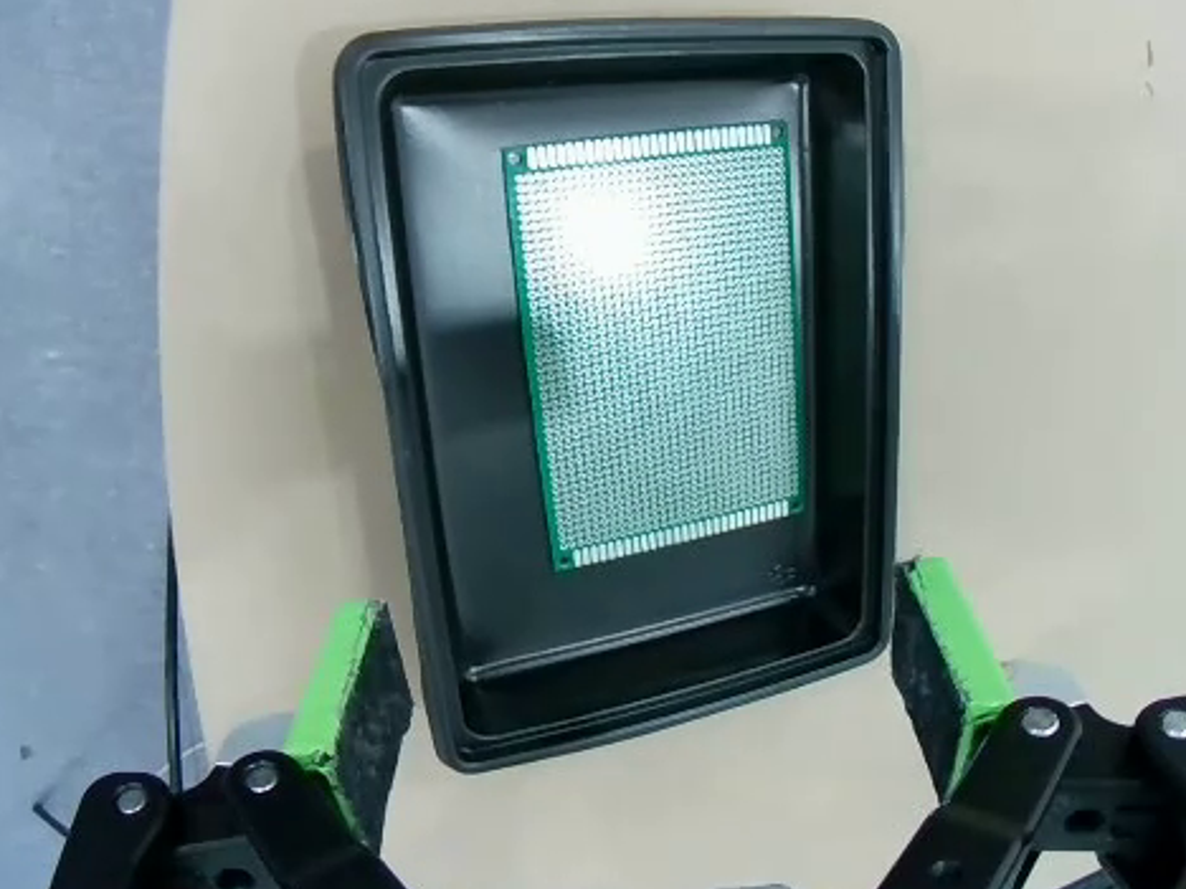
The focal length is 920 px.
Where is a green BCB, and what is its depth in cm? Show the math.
Pixel: (657, 343)
Opposite edges: (642, 135), (692, 540)
Span in the image = √((692 − 642)² + (540 − 135)²) = 408 px
True span ≈ 11.8 cm
Distance = focal length × true span ÷ span in the image = 920 × 11.8 ÷ 408 = 26.6 cm
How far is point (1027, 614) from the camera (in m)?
0.331
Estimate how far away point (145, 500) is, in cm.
105.2
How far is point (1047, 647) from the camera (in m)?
0.340
